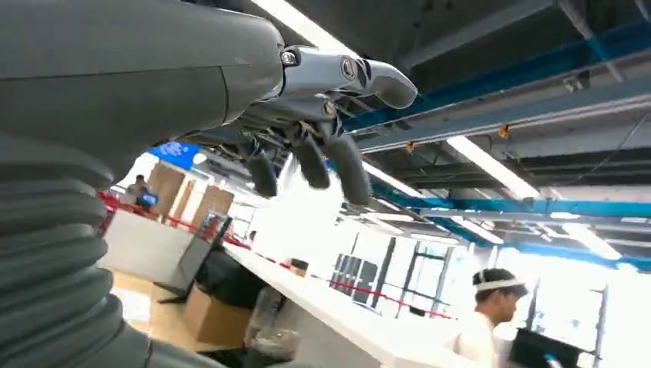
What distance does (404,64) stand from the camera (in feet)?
7.61

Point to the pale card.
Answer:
[303,211]

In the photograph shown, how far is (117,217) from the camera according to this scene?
1.21 metres

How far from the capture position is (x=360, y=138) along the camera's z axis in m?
3.30
